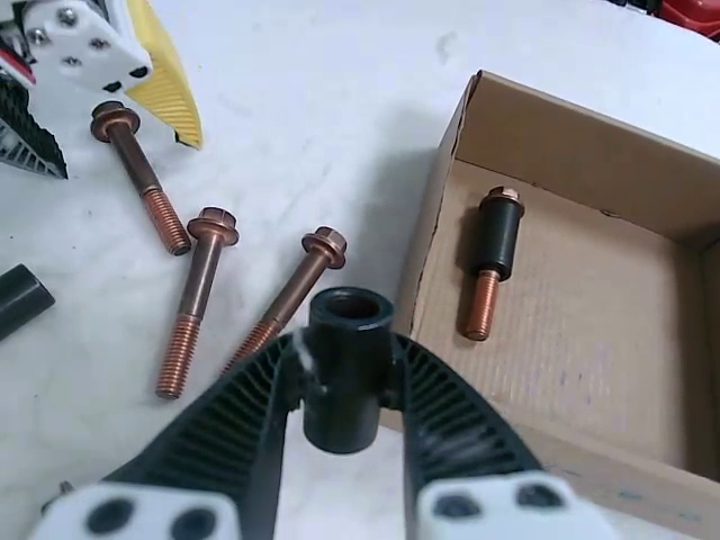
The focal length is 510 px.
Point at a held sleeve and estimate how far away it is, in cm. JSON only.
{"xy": [350, 326], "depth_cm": 11.3}
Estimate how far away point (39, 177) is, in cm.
22.7
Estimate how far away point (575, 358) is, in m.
0.249
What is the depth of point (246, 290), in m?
0.224
